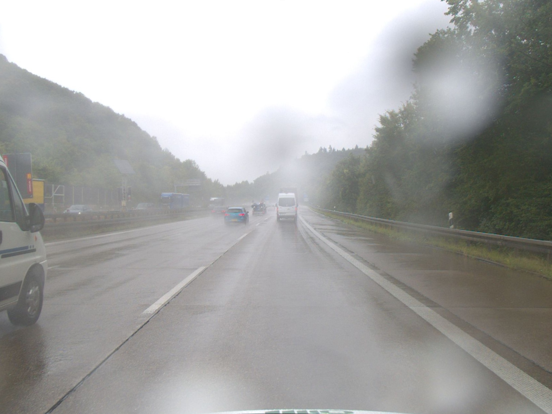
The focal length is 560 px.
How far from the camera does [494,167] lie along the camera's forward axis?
1082 inches

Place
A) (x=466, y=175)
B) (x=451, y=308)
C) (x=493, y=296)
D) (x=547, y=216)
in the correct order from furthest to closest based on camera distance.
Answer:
1. (x=466, y=175)
2. (x=547, y=216)
3. (x=493, y=296)
4. (x=451, y=308)

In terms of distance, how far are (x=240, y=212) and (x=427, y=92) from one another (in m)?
18.7

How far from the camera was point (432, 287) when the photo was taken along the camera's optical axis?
33.6ft

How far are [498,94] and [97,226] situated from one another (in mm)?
22112

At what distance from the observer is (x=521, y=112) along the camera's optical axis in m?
21.2

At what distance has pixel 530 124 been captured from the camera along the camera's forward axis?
69.5ft

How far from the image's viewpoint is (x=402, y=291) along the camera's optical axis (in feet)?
32.2

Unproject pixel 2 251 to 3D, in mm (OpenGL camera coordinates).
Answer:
(-2985, -466, -6114)

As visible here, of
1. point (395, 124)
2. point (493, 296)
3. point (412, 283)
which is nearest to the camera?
point (493, 296)

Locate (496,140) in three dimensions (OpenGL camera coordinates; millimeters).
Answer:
(11680, 3369, -29393)

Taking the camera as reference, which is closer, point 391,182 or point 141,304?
point 141,304

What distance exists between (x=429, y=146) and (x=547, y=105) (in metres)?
14.9

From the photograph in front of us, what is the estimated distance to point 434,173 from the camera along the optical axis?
34.9 m

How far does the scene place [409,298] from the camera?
30.1 feet

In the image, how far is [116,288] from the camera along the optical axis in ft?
32.3

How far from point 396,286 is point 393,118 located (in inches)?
1576

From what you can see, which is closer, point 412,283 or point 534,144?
point 412,283

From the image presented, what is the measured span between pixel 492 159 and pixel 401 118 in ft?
76.3

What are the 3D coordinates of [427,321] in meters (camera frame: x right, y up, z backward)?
(1.98, -1.42, -7.29)

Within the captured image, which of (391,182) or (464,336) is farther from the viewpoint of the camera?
(391,182)

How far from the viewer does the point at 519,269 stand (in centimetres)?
1322

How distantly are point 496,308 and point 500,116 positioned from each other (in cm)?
1940
